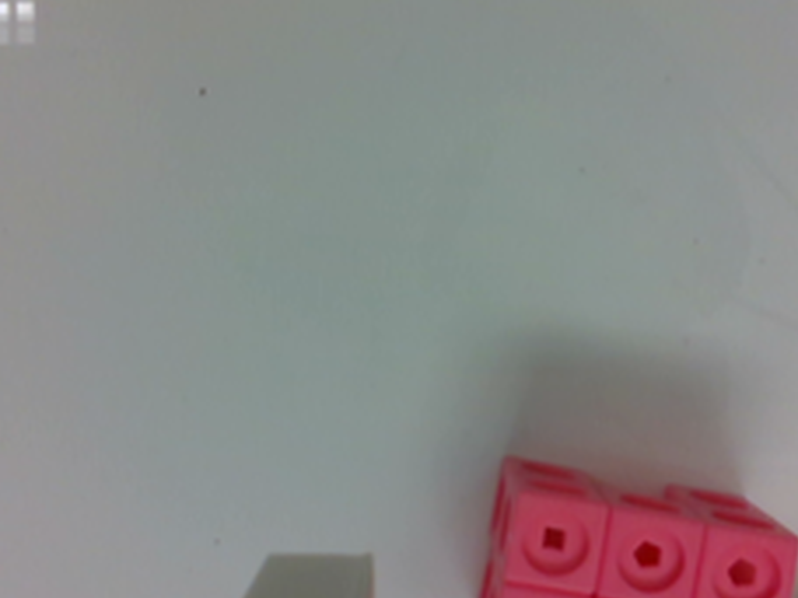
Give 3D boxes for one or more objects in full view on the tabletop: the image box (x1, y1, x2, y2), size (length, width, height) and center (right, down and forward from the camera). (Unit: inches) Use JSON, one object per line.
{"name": "pink plastic block", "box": [490, 458, 606, 595], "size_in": [0.8, 0.8, 1.5], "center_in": [1.2, 1.9, 9.3]}

